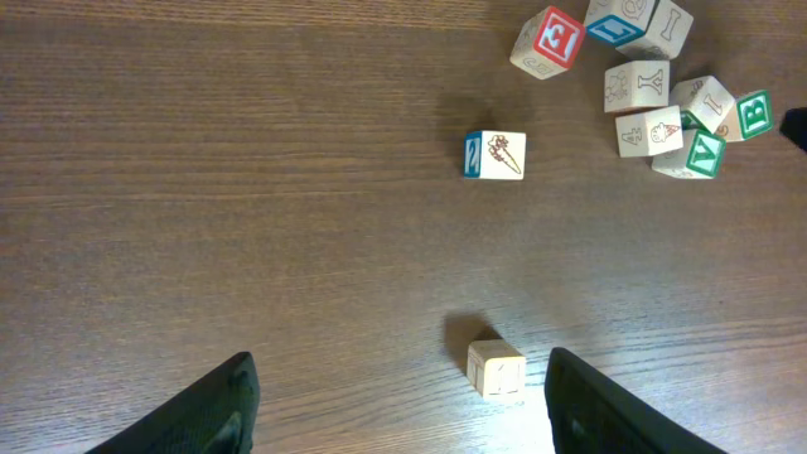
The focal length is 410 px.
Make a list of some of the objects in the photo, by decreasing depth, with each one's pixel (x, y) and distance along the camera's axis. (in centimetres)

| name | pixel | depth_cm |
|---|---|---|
| wooden alphabet block | [752, 116] | 30.3 |
| wooden alphabet block | [701, 154] | 29.5 |
| wooden alphabet block | [704, 102] | 29.0 |
| wooden alphabet block | [657, 131] | 28.4 |
| wooden alphabet block | [494, 368] | 27.8 |
| wooden alphabet block | [642, 83] | 27.6 |
| wooden alphabet block | [668, 29] | 27.6 |
| wooden alphabet block | [498, 155] | 25.8 |
| wooden alphabet block | [549, 44] | 25.6 |

